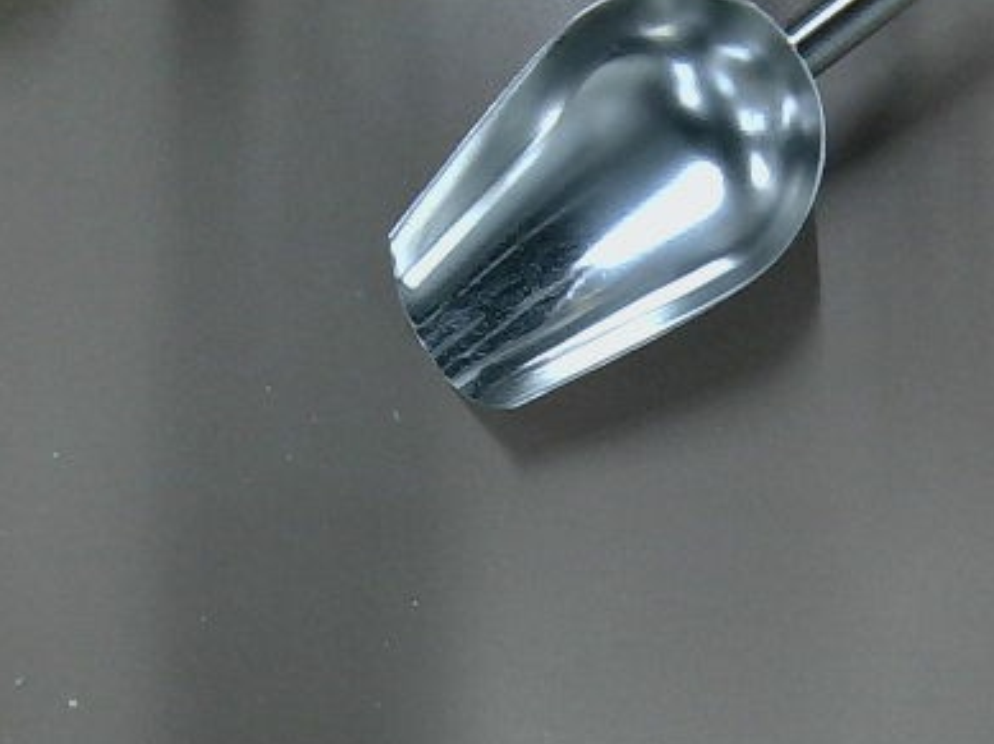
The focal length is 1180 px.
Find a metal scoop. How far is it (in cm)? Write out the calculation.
Pixel: (609, 193)
Edges: (566, 29), (800, 230)
Size in pixels = sqrt((800 - 566)^2 + (230 - 29)^2) = 308 px
Actual size: about 9.3 cm
Depth = focal length * actual size / size in pixels = 1180 * 9.3 / 308 = 35.6 cm
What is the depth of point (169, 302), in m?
0.39
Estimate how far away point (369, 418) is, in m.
0.39
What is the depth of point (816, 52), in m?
0.35
